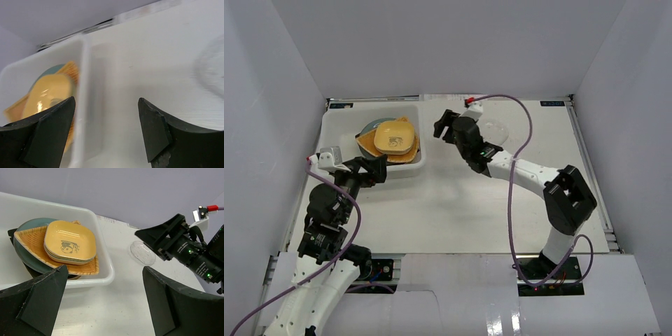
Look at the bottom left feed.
Are my fingertips within 59 centimeters of the yellow plate seen at 70,241?
yes
